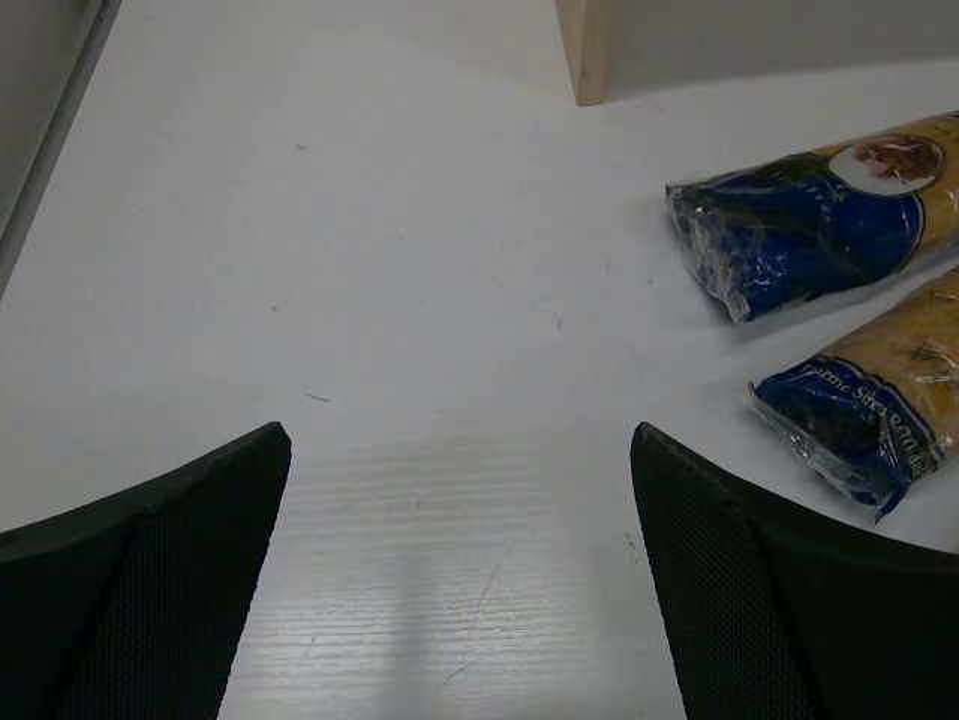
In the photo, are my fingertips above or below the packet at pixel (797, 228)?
Below.
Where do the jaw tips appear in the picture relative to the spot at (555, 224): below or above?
Below.
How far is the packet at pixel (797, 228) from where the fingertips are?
Around 18.5 centimetres.
